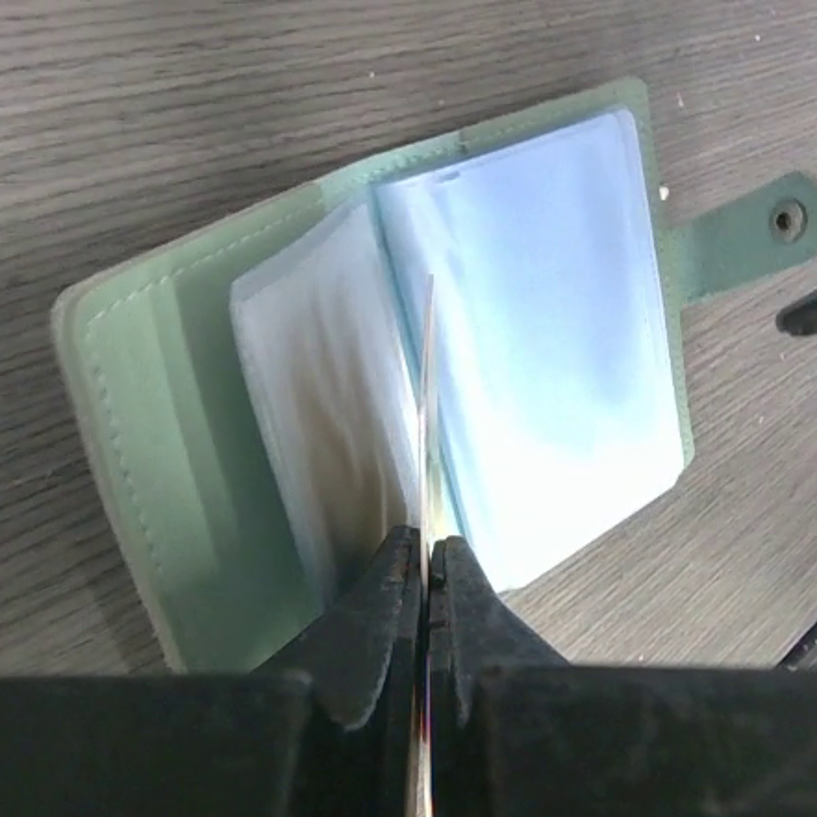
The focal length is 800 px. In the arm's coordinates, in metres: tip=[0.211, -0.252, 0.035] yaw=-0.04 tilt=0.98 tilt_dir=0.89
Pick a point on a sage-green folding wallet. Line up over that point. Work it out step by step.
Sage-green folding wallet: pixel (143, 323)
Going straight down, the gripper lands at: (351, 524)
Offset right in the image: about -0.045 m
Offset up in the image: about 0.040 m
Image right, in the arm's axes = (cos(yaw), sin(yaw)) = (cos(-0.04), sin(-0.04)) = (0.999, -0.040)
Image up, in the arm's axes = (-sin(yaw), cos(yaw)) = (0.040, 0.999)
Move = offset right * image right + offset up * image up = -0.045 * (0.999, -0.040) + 0.040 * (0.040, 0.999) = (-0.043, 0.042) m
Target = tip + move = (0.211, -0.252) + (-0.043, 0.042) = (0.168, -0.210) m
Length of the move = sqrt((-0.043)^2 + 0.042^2) = 0.060 m
Already lined up (within 0.02 m)? 0.060 >= 0.02, so no
